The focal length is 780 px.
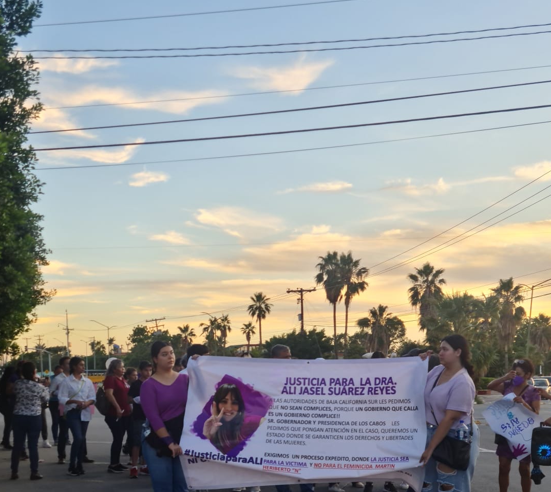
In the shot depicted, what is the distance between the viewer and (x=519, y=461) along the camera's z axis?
8.68 meters

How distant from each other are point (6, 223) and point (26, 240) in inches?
43.3

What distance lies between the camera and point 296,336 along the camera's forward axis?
6663cm

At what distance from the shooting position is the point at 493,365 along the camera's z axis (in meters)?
63.6

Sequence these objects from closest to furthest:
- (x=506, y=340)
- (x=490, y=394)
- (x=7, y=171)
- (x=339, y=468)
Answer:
(x=339, y=468) < (x=7, y=171) < (x=490, y=394) < (x=506, y=340)

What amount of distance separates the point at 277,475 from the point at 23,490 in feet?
16.6

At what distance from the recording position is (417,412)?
287 inches

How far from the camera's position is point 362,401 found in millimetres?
7502

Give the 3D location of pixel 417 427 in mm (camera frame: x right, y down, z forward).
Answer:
(1316, 1683, 7210)

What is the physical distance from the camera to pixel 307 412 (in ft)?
24.9

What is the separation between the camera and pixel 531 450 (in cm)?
810

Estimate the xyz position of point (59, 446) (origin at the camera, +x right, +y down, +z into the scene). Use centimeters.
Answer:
(-392, 364, 1407)

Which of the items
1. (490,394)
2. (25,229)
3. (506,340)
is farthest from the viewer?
(506,340)

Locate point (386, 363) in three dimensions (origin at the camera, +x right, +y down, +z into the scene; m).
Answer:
(1.08, 1.13, 7.51)

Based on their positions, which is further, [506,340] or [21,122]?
[506,340]

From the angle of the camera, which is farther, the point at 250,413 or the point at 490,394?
the point at 490,394

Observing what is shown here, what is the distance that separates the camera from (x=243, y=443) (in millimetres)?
7548

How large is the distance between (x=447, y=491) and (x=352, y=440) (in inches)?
46.1

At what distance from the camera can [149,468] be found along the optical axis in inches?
280

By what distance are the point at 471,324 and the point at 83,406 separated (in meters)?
46.7

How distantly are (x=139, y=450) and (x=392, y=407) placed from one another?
257 inches

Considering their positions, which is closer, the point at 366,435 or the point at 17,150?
the point at 366,435

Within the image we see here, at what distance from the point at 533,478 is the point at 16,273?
8.37m
